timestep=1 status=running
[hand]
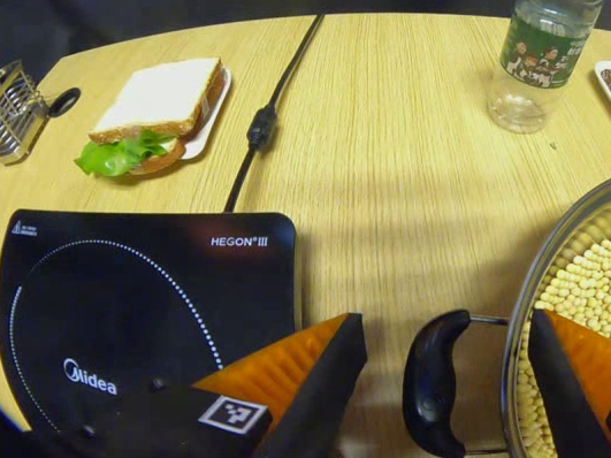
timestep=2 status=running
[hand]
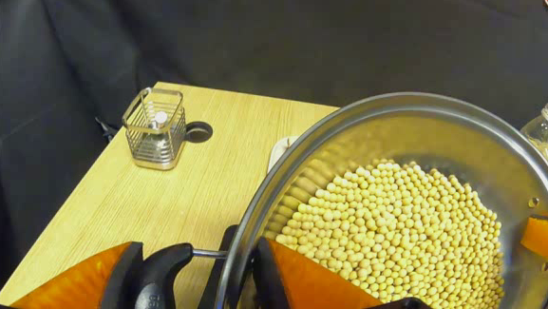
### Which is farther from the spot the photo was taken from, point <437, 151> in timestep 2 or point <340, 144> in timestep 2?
point <437, 151> in timestep 2

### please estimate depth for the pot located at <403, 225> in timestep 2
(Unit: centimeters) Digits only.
20.7

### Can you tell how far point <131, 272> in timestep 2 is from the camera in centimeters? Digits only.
11.1

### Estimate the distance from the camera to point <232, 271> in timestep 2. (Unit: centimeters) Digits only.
12.4

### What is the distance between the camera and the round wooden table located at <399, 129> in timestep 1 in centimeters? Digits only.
28.9

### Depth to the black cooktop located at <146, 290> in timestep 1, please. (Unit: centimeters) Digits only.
20.5

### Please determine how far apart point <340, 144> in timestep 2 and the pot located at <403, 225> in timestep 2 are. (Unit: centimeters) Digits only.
8.6

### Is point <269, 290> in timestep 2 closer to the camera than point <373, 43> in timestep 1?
Yes

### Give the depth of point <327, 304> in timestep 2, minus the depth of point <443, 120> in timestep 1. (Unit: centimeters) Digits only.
-19.3

